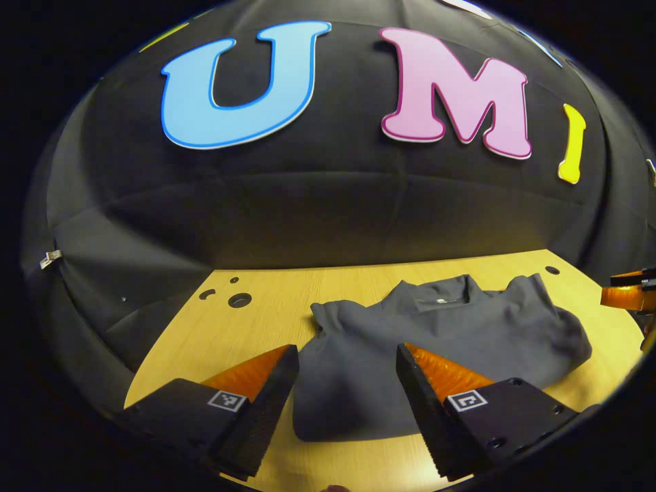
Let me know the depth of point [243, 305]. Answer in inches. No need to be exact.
16

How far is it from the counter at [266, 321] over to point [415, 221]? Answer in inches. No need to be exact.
15

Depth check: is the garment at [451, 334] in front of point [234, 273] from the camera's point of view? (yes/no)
Yes.

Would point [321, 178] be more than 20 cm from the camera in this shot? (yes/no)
Yes.

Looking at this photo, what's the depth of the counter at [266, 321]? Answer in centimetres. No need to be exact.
37

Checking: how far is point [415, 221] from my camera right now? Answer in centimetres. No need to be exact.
43

